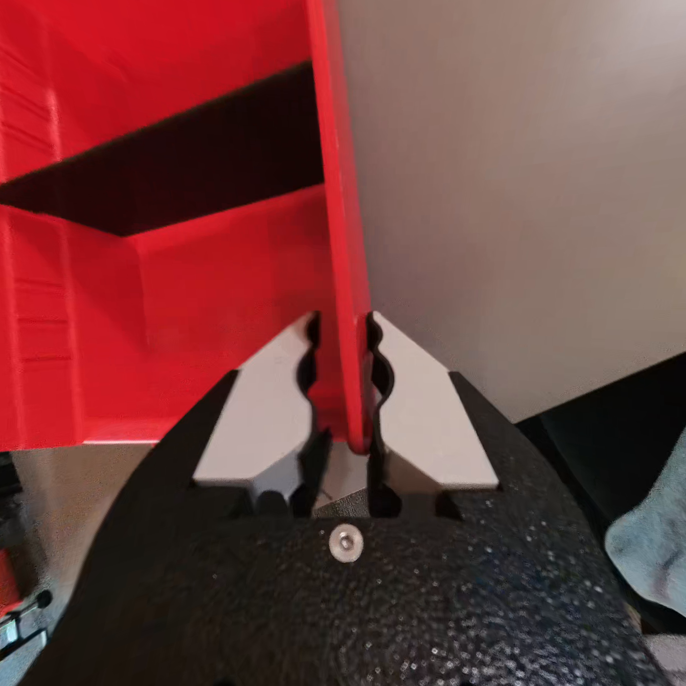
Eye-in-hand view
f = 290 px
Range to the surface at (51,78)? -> 7.4 in
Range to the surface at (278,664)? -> 1.5 in
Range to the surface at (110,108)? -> 8.5 in
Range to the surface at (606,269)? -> 5.8 in
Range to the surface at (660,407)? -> 9.1 in
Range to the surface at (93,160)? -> 5.4 in
